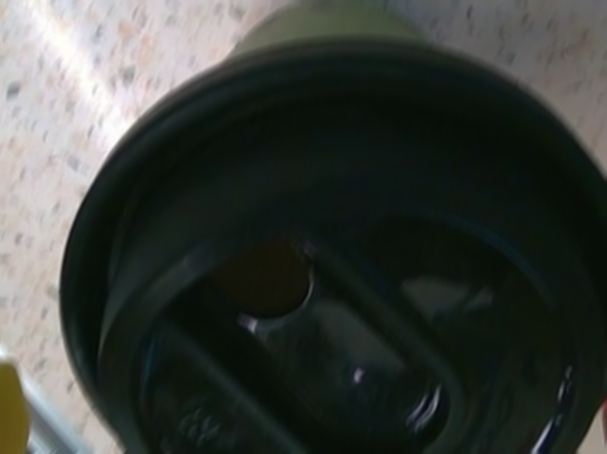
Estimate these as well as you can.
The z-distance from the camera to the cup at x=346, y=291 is 9.1 centimetres.
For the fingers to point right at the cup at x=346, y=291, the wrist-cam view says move up.
